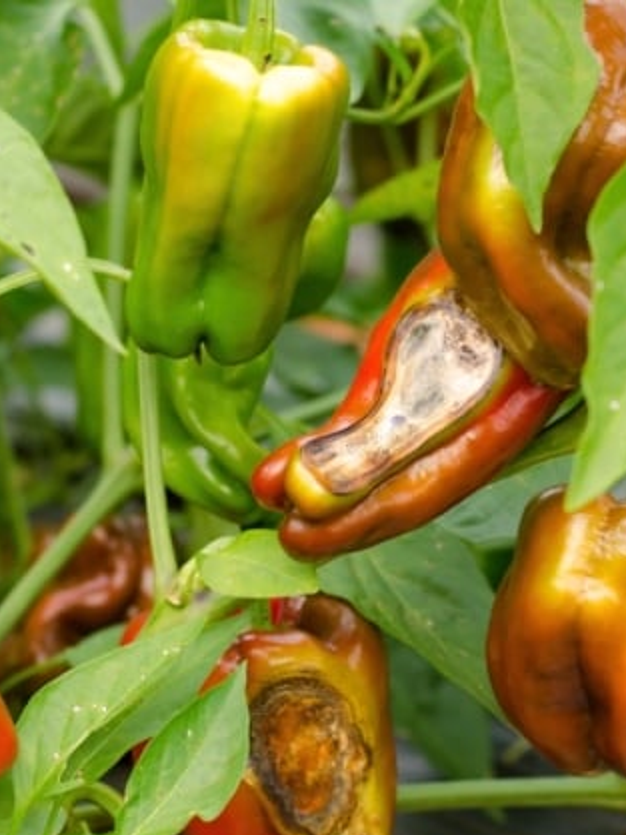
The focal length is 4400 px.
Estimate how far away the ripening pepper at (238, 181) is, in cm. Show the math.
Edge pixels: (260, 0), (201, 350)
Actual size ≈ 9.9 cm
Size in the image = √((260 - 201)² + (350 - 0)²) = 355 px
Depth = focal length · actual size / size in the image = 4400 · 9.9 / 355 = 122.7 cm
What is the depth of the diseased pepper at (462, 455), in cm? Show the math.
Edge pixels: (314, 560), (510, 364)
Actual size ≈ 7.7 cm
Size in the image = √((510 - 314)² + (560 - 364)²) = 277 px
Depth = focal length · actual size / size in the image = 4400 · 7.7 / 277 = 122.3 cm
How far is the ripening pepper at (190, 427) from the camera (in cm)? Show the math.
Edge pixels: (210, 361), (210, 512)
Actual size ≈ 4.6 cm
Size in the image = 512 - 361 = 151 px
Depth = focal length · actual size / size in the image = 4400 · 4.6 / 151 = 134.0 cm
